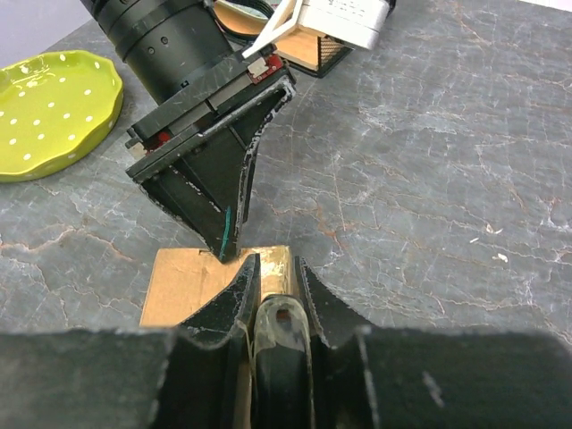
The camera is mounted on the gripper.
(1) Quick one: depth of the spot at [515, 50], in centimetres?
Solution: 38.6 cm
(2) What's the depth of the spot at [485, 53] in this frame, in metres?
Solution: 0.388 m
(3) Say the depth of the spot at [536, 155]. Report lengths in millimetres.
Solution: 313 mm
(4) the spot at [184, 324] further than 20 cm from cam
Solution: no
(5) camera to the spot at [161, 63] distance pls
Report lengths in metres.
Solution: 0.184 m
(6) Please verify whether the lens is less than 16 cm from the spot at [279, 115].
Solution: no
